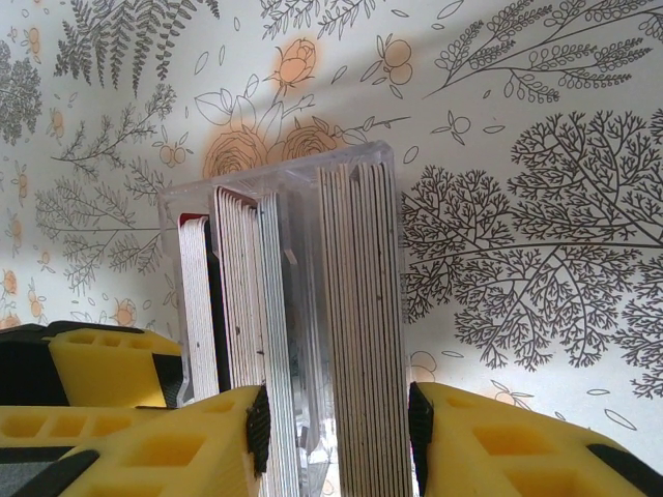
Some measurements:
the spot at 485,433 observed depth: 6.9 centimeters.
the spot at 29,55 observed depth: 26.6 centimeters.
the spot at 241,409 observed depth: 7.6 centimeters.
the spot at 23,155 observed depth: 28.0 centimeters.
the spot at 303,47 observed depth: 16.7 centimeters.
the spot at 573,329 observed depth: 12.8 centimeters.
